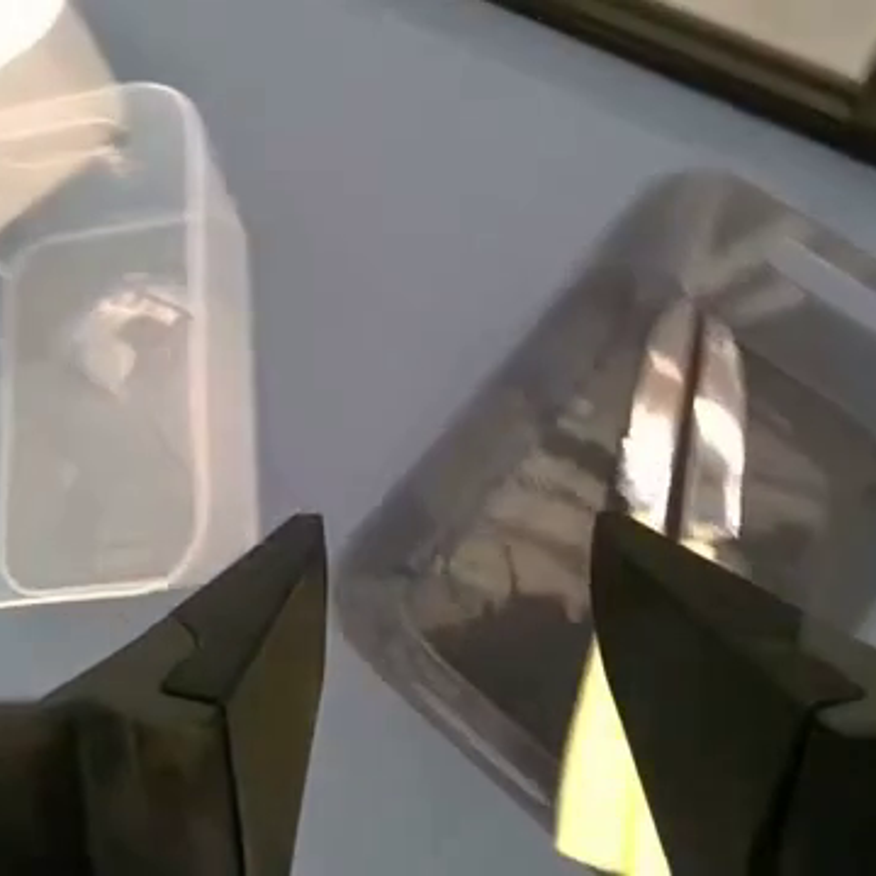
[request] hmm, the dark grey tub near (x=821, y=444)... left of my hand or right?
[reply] right
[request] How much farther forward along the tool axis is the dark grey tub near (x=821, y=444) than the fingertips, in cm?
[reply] 19.4
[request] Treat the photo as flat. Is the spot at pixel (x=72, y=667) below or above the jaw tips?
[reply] below
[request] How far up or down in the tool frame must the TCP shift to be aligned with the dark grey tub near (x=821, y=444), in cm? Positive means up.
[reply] -5.4
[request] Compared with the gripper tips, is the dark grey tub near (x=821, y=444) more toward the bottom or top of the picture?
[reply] top
